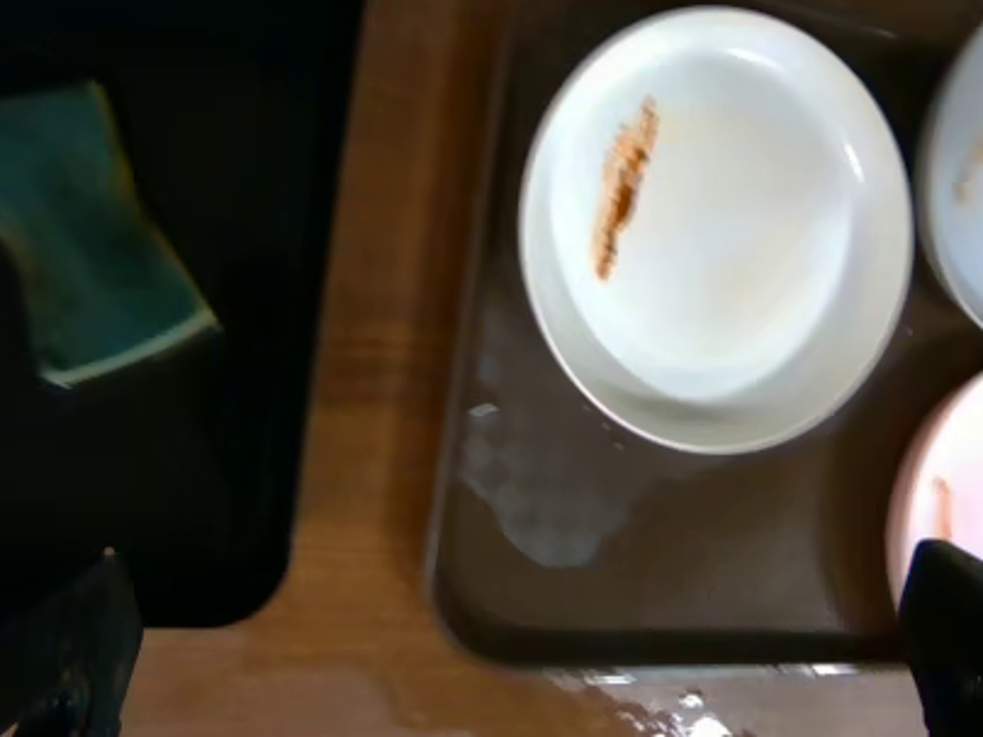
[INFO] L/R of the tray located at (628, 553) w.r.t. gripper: right
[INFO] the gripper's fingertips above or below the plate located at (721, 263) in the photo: below
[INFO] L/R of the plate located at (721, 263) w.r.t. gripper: right
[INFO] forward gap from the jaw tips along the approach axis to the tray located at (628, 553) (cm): 19.8
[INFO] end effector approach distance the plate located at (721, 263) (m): 0.259
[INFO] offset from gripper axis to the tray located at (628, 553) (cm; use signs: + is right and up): (4.6, -18.0)
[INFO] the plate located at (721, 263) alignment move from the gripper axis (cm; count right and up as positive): (8.8, -6.6)
